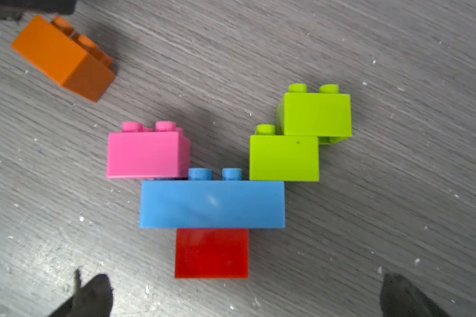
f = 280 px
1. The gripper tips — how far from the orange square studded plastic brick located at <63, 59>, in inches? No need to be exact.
Close to 5 inches.
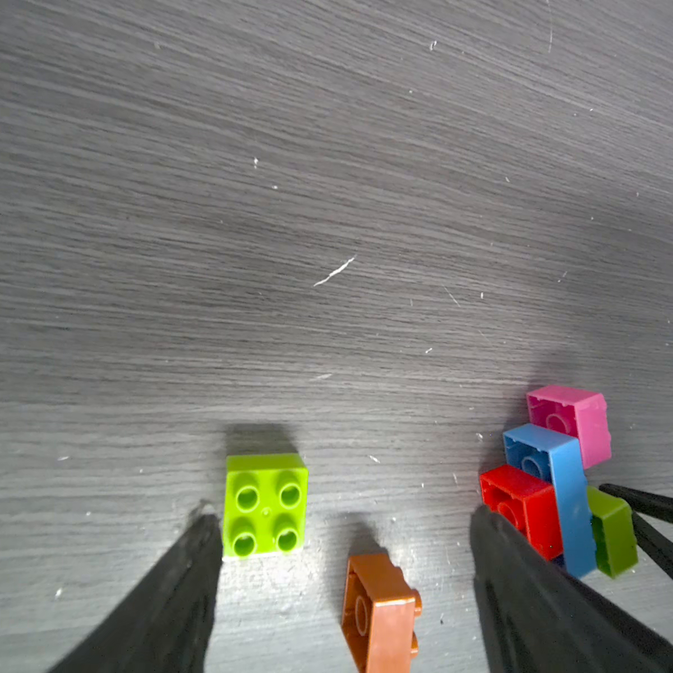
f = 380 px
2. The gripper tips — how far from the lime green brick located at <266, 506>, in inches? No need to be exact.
Close to 2 inches.
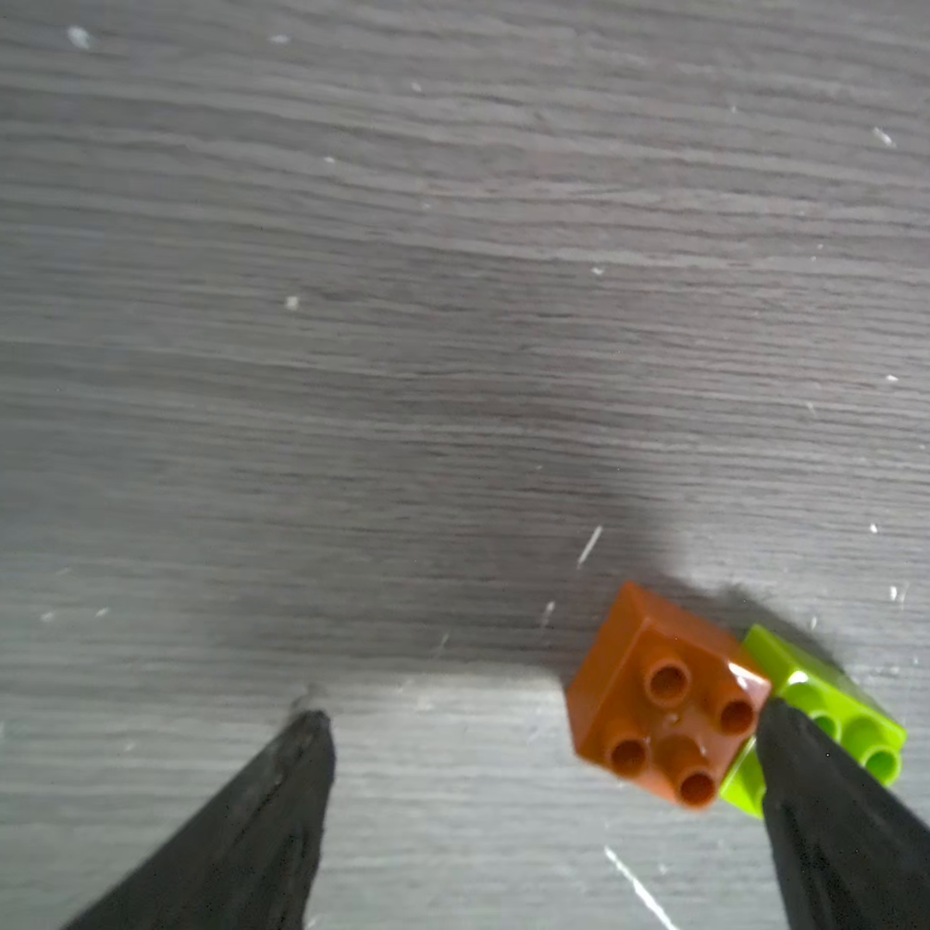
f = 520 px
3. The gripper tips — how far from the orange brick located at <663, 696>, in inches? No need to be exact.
Close to 1 inch.
